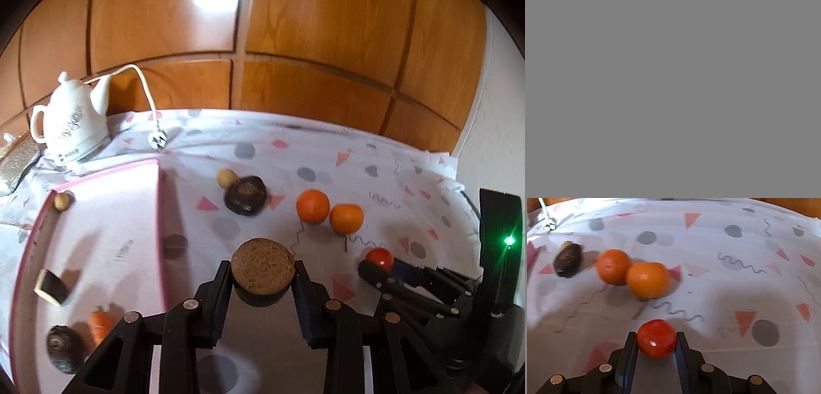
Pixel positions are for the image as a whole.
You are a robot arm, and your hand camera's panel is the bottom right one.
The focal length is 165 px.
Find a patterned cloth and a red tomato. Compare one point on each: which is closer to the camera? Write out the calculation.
Patterned cloth: at (766, 292), depth ≈ 15.8 cm
Red tomato: at (657, 339), depth ≈ 10.3 cm
Compare the depths: 10.3 < 15.8
Closer to the camera: red tomato
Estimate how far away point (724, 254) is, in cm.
20.7
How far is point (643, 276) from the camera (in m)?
0.148
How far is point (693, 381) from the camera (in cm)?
7.0
